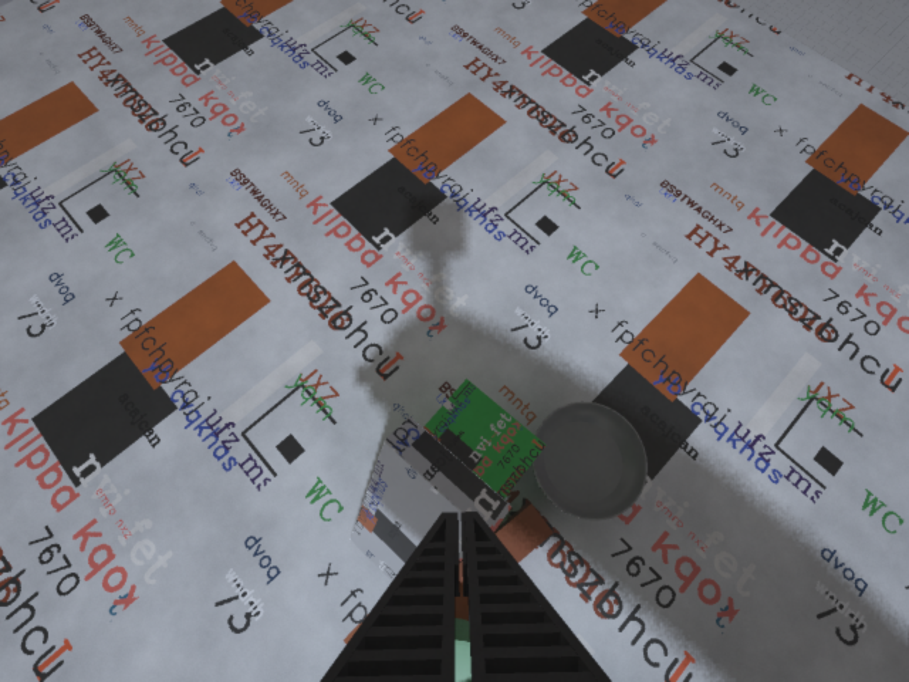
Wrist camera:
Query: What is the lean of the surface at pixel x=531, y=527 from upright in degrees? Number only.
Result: 90
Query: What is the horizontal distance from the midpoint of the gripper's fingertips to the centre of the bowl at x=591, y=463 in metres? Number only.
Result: 0.108
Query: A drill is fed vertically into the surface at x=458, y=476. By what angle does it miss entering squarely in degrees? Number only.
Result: 23
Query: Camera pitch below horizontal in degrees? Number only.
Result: 70
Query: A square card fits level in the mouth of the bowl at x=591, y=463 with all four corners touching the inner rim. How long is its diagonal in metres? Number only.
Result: 0.083
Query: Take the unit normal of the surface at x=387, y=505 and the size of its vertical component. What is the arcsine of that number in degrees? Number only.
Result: 23
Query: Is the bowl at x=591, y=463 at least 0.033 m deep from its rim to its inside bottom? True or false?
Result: False
